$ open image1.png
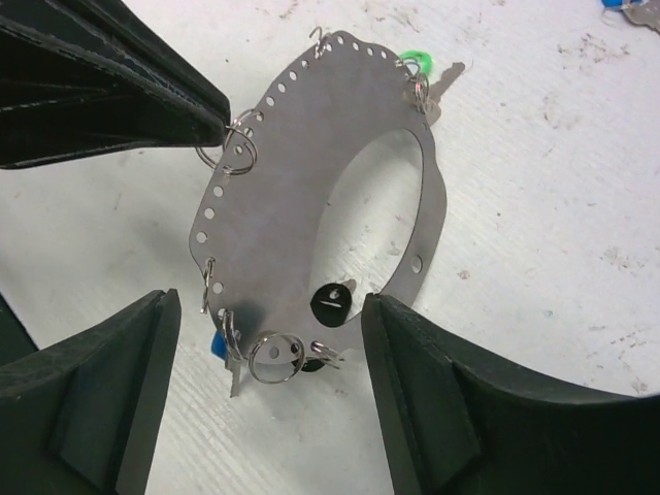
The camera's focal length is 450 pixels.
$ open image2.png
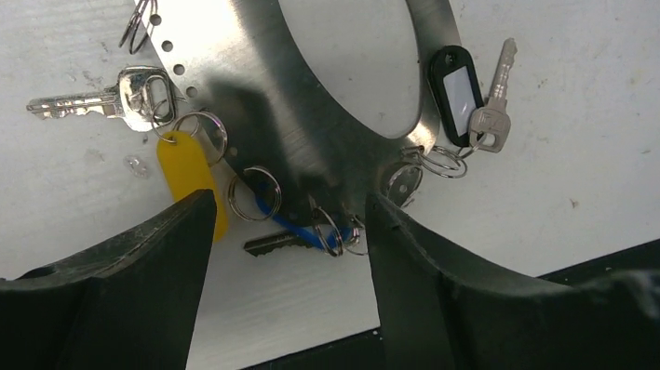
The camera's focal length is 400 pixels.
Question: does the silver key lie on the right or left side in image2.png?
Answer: Left.

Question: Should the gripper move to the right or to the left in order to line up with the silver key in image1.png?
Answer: Right.

